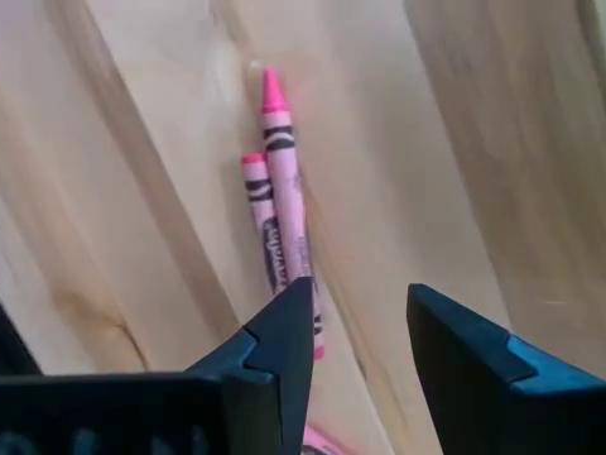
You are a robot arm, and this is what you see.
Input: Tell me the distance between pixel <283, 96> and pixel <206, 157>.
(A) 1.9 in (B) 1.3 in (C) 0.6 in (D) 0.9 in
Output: B
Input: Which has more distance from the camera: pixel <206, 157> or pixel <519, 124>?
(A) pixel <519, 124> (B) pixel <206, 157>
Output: B
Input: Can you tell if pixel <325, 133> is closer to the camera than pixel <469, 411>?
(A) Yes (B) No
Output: B
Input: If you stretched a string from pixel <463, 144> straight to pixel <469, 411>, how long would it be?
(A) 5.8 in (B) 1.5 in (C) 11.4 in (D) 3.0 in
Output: D
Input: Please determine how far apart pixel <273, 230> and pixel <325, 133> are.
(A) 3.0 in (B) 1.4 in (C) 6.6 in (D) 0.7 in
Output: B
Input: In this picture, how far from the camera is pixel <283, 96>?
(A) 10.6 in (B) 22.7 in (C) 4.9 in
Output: C
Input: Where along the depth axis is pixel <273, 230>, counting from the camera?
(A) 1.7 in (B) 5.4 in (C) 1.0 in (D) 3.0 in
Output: B
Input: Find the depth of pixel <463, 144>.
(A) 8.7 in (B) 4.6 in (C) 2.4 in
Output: B
